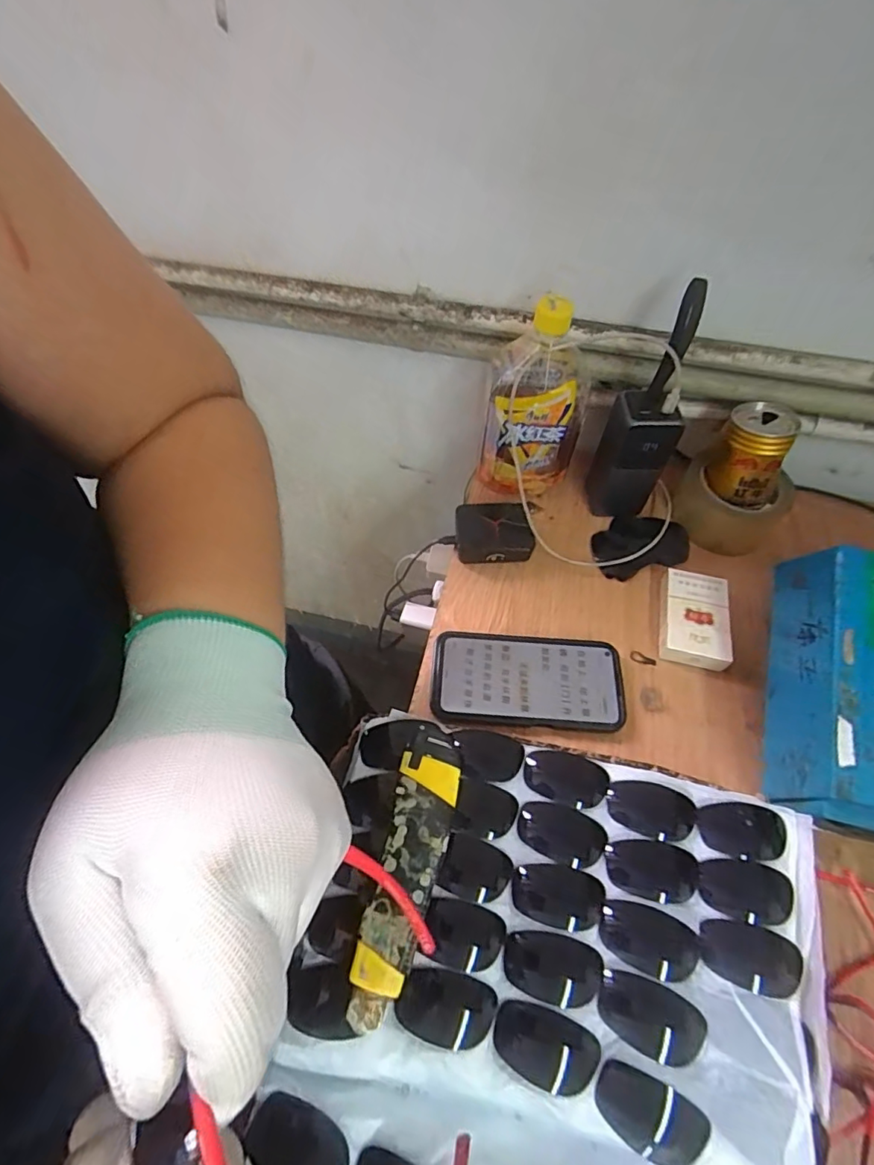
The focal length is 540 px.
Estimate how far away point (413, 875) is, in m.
0.306
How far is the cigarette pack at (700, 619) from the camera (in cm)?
50.2
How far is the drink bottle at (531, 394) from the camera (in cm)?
52.0
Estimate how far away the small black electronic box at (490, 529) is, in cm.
54.1
